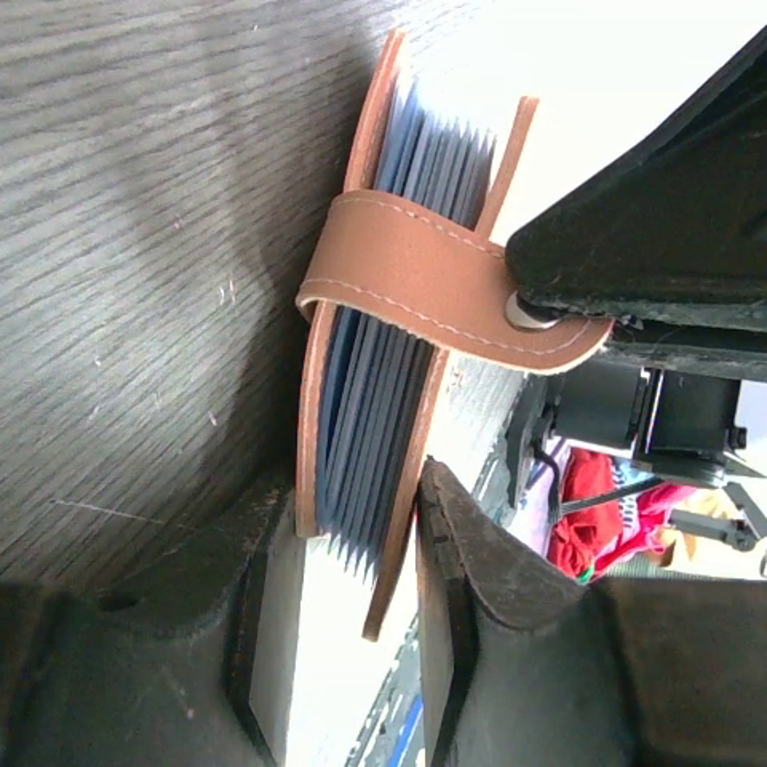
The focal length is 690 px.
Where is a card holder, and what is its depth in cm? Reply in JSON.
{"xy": [408, 270], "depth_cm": 11.3}
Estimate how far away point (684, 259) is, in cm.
9.6
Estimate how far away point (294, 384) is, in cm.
14.9
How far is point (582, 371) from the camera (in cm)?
48.7
